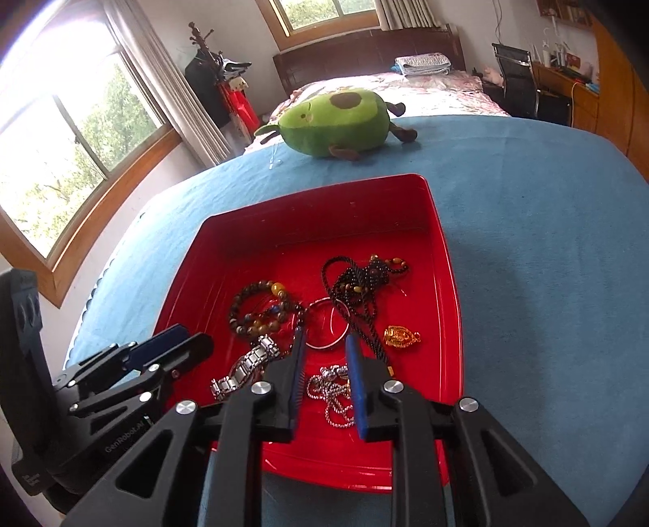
Q1. Farther one, point (282, 435) or point (211, 121)? Use a full sentence.
A1. Of point (282, 435) and point (211, 121), the camera is farther from point (211, 121).

Q2. Farther one, point (221, 172) or point (374, 249)? Use a full sentence.
A2. Of point (221, 172) and point (374, 249), the camera is farther from point (221, 172).

Q3. Farther one, point (311, 384) or point (199, 259)? Use a full sentence.
A3. Of point (311, 384) and point (199, 259), the camera is farther from point (199, 259).

Q4. How far is point (528, 194) from where the picture was taken? Use a full sentence.
A4. The distance between the lens and point (528, 194) is 21.6 cm.

Q5. What distance is there between point (311, 384) and point (374, 249)? Tell me briefly.
A5. Straight-line distance, point (311, 384) to point (374, 249): 14.3 cm.

Q6. Please estimate how far point (199, 259) lies from point (528, 194). Use a full sentence.
A6. A straight line from point (199, 259) to point (528, 194) would be 40.3 cm long.

